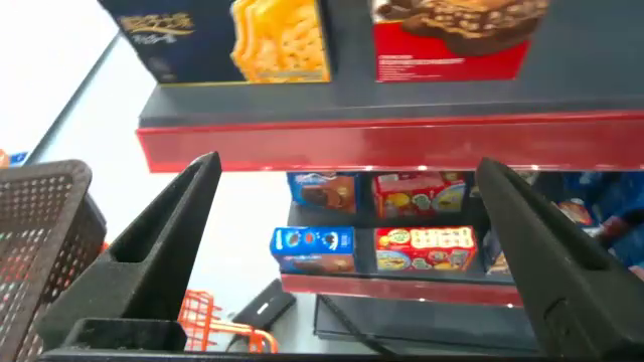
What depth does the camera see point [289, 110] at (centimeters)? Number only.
25.2
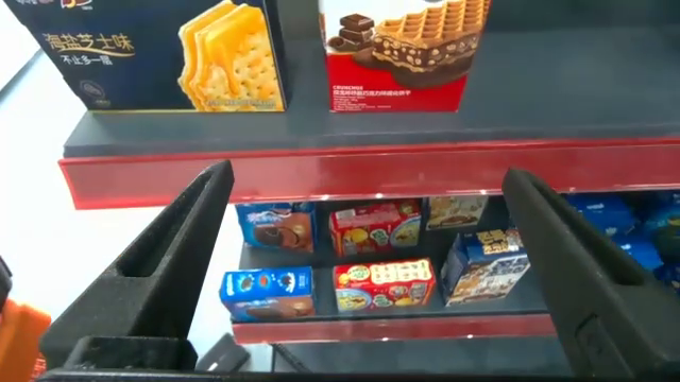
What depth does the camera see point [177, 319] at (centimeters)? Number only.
8.5
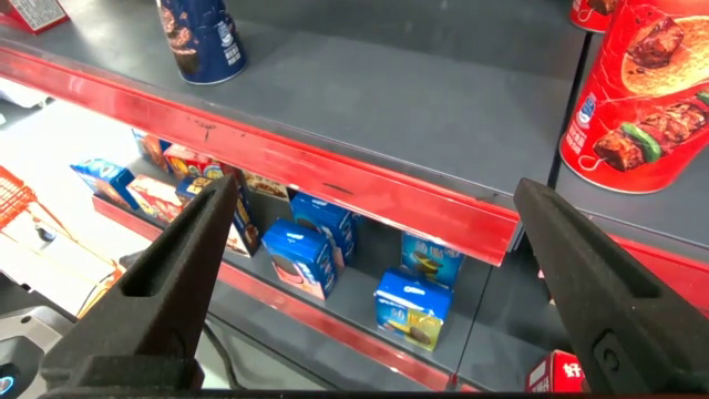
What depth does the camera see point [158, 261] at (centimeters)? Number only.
8.4
